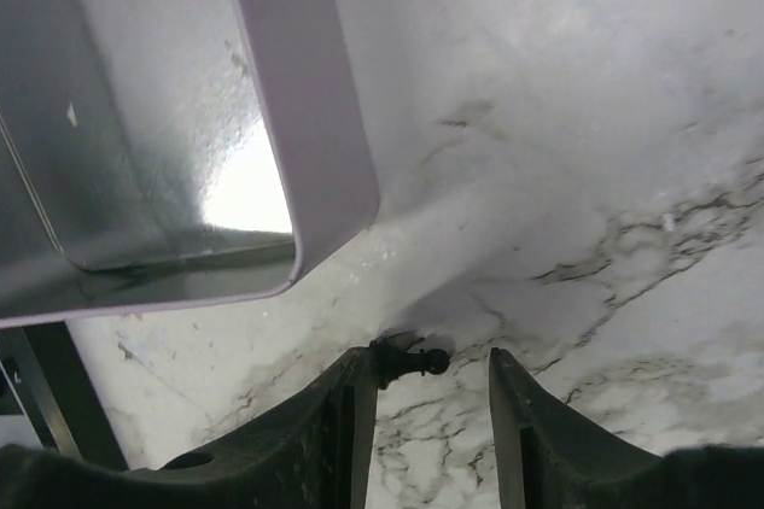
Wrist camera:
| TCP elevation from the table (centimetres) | 1.5 |
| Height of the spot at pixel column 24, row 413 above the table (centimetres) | 1.6 |
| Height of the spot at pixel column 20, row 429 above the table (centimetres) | 1.7 |
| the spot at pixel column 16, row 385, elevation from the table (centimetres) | 1.7 |
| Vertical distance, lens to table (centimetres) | 14.4 |
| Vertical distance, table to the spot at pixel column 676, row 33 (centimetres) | 0.0 |
